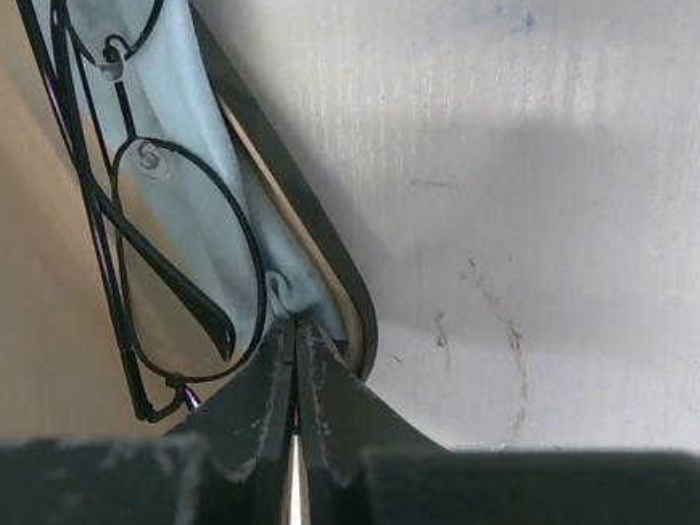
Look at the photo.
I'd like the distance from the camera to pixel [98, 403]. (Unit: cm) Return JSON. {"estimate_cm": 15.3}
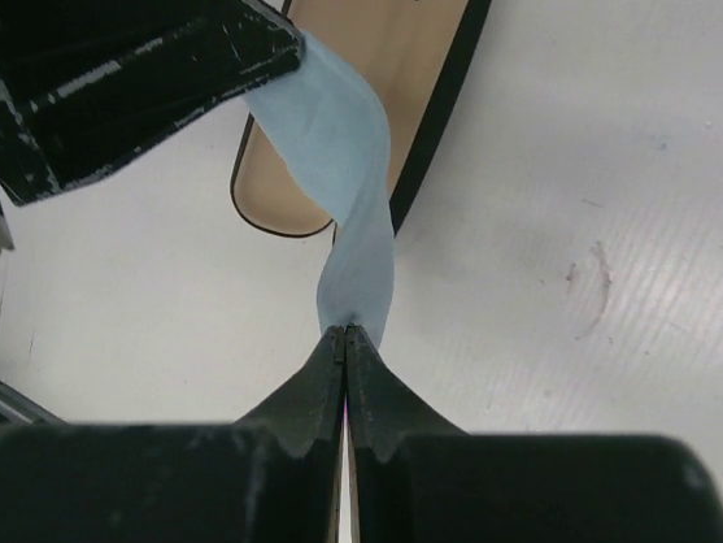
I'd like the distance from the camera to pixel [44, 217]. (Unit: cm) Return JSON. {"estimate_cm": 35.9}
